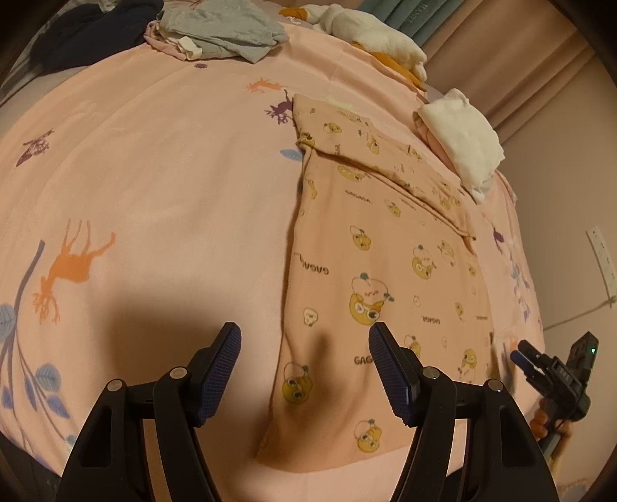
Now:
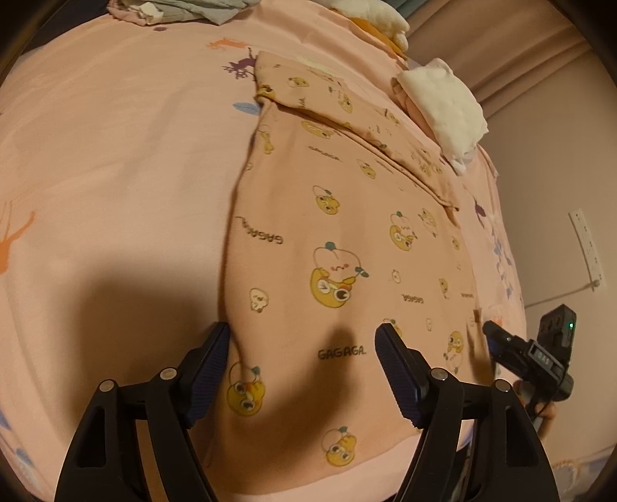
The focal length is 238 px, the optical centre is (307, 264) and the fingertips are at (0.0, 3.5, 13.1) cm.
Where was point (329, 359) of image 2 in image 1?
[362, 364]
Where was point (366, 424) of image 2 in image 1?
[389, 419]
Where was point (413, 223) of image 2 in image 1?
[432, 254]
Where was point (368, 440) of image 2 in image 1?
[391, 433]
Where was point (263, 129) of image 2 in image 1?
[309, 178]
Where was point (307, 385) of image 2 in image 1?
[344, 383]
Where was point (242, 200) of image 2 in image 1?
[298, 240]
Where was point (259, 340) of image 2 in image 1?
[309, 347]
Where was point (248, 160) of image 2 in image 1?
[299, 206]
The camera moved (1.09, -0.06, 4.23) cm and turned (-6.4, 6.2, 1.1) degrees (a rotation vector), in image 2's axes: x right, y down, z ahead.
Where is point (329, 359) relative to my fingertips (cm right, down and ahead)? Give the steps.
Same point in image 1: (362, 364)
Lens distortion: too large to triangulate
Estimated depth ≈ 13.1 cm
Right of the camera ≈ 1.3 cm
Down from the camera ≈ 5.5 cm
From the fingertips = (right, down, depth) − fingertips = (1.3, 5.5, 13.1) − (0.0, 3.5, 13.1) = (1.3, 2.0, 0.0) cm
If I closed now, would that point be between the fingertips? no
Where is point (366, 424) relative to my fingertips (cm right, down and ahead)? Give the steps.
Same point in image 1: (389, 419)
Lens distortion: too large to triangulate
Estimated depth ≈ 12.5 cm
Right of the camera ≈ 3.8 cm
Down from the camera ≈ 10.3 cm
From the fingertips = (right, down, depth) − fingertips = (3.8, 10.3, 12.5) − (0.0, 3.5, 13.1) = (3.8, 6.8, -0.6) cm
If I closed now, would that point be between the fingertips? no
